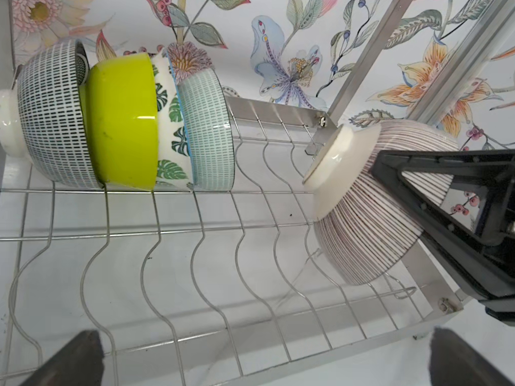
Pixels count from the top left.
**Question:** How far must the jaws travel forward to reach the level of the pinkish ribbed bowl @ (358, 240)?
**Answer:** around 87 mm

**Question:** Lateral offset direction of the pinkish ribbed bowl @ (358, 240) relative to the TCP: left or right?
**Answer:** right

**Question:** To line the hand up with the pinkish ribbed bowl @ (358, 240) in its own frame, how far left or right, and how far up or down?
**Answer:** right by 53 mm, then down by 35 mm

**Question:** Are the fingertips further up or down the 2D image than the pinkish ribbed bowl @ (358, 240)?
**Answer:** down

